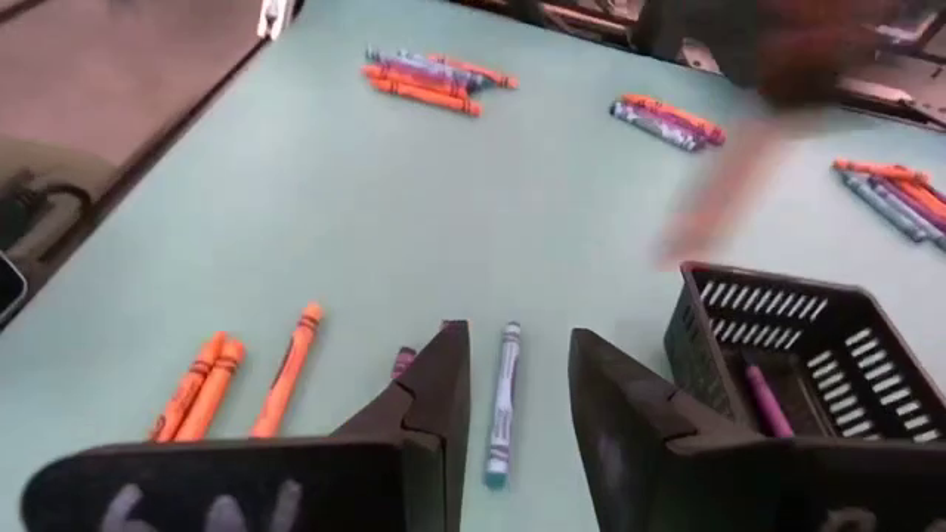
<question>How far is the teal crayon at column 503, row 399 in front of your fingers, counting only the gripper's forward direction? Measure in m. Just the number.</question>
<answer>0.091</answer>
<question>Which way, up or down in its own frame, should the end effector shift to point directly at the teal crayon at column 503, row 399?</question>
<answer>down</answer>
